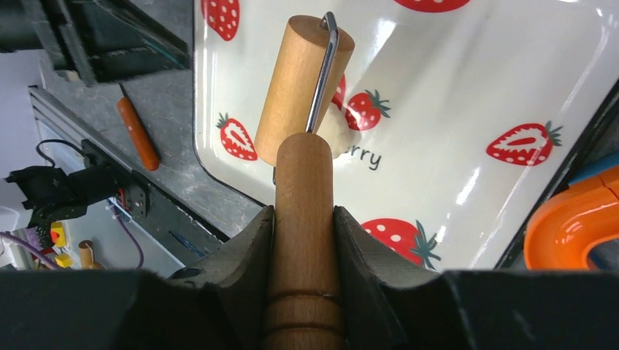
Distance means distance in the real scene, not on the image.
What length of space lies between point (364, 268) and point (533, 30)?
20.8 cm

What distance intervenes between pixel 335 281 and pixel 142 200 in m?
0.528

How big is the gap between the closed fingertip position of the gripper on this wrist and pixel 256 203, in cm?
25.0

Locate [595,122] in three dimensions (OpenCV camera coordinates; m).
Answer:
(0.179, -0.033, 0.195)

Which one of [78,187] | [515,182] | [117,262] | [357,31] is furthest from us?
[117,262]

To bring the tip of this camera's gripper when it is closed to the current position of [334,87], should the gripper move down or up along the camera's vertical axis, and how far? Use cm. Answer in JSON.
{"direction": "up", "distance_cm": 7.0}

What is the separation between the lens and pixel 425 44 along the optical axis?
0.231 meters

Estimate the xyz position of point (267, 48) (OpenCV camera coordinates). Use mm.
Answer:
(-39, -125, 306)

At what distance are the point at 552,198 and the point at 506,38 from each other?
0.108 meters

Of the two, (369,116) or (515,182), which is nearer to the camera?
(515,182)

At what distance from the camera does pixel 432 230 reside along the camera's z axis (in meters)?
0.279

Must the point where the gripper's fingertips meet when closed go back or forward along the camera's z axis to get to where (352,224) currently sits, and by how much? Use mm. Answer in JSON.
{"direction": "back", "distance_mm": 34}

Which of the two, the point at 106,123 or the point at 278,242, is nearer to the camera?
the point at 278,242

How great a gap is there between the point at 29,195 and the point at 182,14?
1.142ft

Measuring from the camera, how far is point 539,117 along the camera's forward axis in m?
0.209

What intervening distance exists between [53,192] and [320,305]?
0.544 meters

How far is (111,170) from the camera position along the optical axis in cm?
56.4

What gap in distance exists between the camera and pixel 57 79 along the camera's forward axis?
0.585m

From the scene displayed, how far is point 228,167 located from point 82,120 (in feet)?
1.268

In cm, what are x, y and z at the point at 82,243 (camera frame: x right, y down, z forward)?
(-55.0, 16.3, 76.1)

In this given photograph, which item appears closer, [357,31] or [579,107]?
[579,107]

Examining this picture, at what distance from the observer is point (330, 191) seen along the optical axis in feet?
0.460

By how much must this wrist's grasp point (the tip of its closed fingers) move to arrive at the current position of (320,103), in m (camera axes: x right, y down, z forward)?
(0.008, -0.056, 0.019)

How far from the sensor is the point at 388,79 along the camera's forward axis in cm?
25.4

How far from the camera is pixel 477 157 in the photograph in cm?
23.8

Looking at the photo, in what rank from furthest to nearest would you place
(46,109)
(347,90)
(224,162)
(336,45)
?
(46,109) → (224,162) → (347,90) → (336,45)

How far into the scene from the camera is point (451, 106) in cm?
23.6
